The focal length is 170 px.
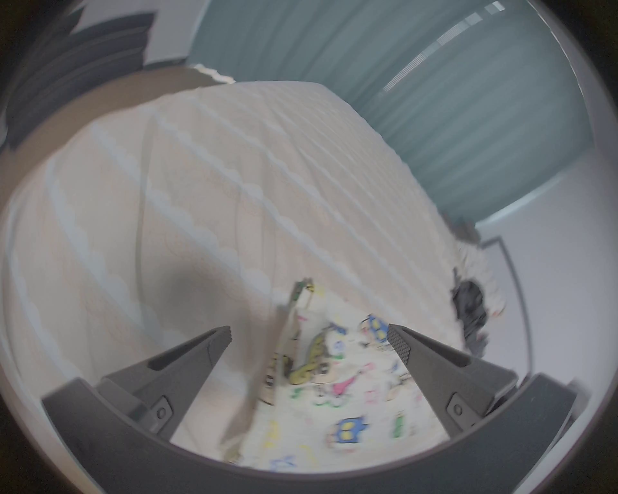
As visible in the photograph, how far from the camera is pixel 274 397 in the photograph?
9.0 cm

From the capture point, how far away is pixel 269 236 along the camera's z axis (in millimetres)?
169

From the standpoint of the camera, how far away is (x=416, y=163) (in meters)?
1.178

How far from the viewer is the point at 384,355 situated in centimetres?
15.4

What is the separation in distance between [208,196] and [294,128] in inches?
10.10

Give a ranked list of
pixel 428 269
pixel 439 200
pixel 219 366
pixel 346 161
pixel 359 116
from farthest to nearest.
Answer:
pixel 439 200, pixel 359 116, pixel 428 269, pixel 346 161, pixel 219 366

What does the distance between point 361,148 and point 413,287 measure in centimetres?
46.3

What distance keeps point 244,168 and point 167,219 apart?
110 millimetres

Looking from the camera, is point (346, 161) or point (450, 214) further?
point (450, 214)

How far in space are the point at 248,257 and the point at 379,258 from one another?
22.5 cm

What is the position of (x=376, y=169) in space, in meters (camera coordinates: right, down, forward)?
(0.220, -0.251, 0.485)

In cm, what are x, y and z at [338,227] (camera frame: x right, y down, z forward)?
(4.6, -2.8, 24.3)

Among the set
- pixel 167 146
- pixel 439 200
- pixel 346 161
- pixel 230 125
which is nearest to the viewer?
pixel 167 146

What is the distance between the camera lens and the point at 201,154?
156 millimetres

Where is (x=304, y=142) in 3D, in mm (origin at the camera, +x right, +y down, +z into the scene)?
(-6, -206, 295)

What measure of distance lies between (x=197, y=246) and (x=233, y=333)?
0.250ft

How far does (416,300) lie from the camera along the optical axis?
0.315 m

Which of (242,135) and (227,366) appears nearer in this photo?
(227,366)

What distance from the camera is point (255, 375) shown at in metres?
0.107

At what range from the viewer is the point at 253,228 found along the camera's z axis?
16.1 centimetres

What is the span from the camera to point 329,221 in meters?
0.236

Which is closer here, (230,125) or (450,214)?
(230,125)
